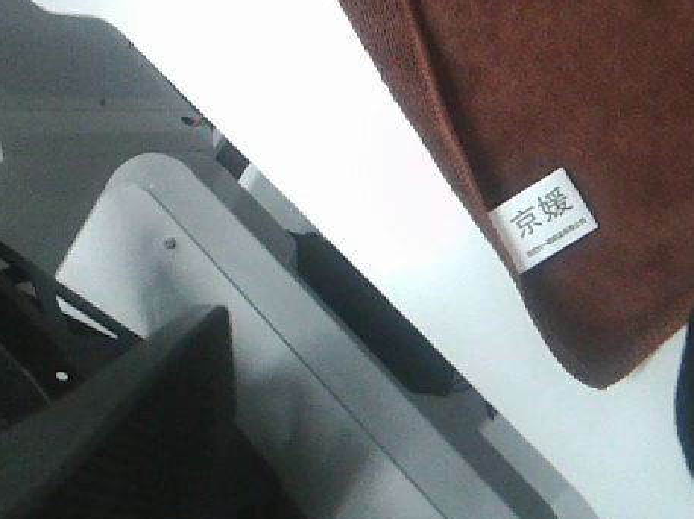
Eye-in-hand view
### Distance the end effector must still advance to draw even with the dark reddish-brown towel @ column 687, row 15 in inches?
5.3 inches

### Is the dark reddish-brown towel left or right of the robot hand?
right

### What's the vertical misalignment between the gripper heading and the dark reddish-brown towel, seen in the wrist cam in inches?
1.2 inches up

